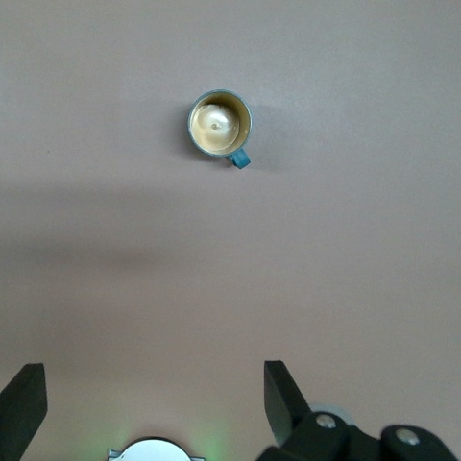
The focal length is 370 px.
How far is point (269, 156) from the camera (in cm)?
56.8
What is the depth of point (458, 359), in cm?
63.7
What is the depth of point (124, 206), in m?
0.59
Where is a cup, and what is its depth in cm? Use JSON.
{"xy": [220, 115], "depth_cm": 55.5}
